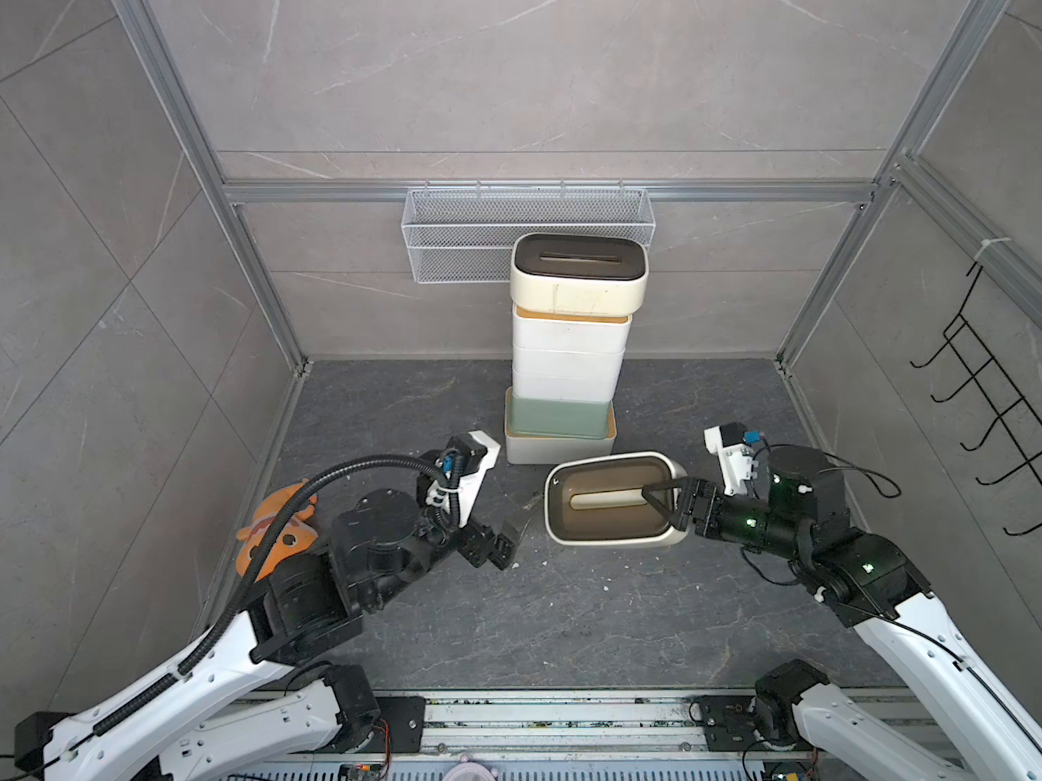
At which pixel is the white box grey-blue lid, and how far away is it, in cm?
(560, 373), 86.5 cm
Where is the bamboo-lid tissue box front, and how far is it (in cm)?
(560, 373), 86.5 cm
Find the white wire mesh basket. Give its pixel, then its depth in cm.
(444, 241), 90.4 cm
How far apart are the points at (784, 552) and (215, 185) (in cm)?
104.7
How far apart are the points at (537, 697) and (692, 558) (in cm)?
35.7
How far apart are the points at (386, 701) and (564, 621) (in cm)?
29.6
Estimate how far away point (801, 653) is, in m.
0.82
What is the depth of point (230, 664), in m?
0.42
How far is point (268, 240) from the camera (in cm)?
102.2
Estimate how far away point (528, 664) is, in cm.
80.9
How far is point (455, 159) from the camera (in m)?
0.90
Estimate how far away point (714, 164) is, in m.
0.92
